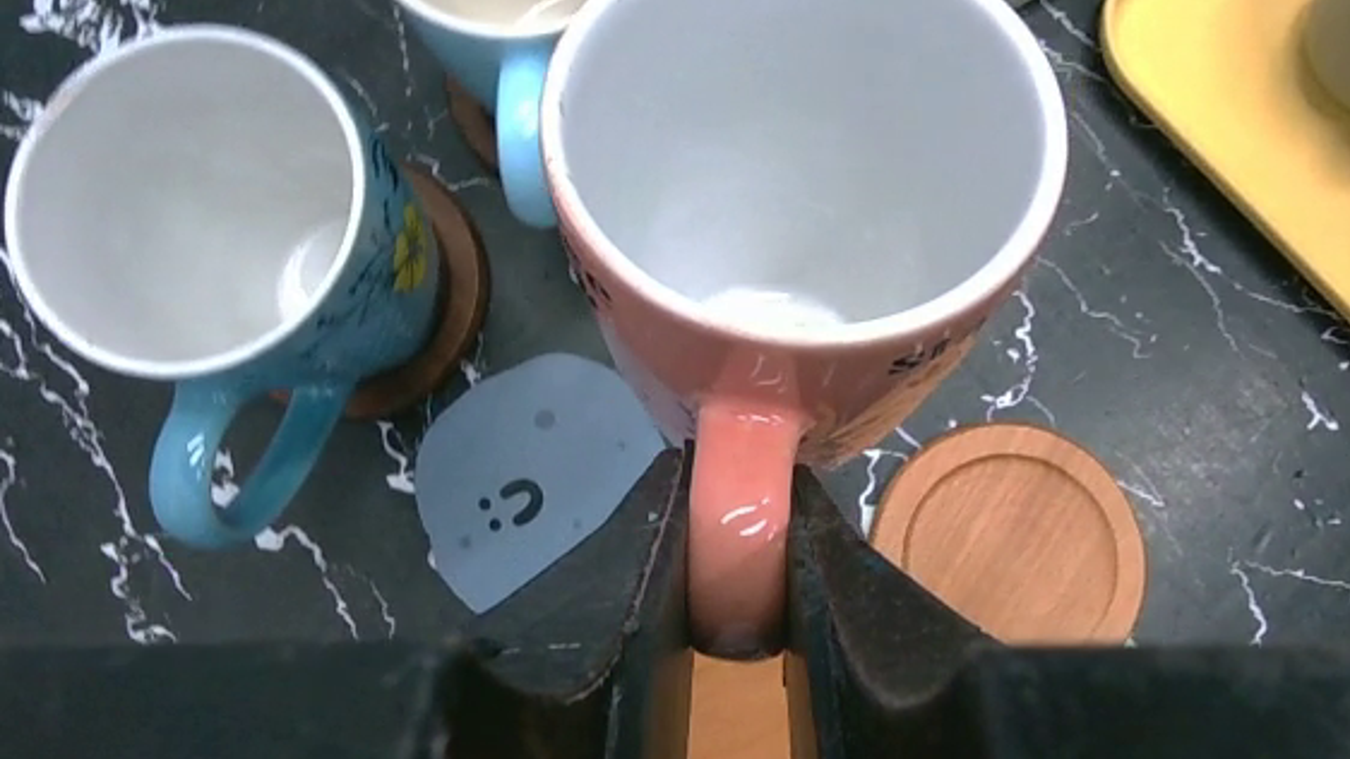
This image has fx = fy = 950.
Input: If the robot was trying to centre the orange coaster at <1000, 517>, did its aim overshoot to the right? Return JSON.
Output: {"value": "no"}
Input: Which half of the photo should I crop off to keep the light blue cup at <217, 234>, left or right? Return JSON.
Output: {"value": "right"}
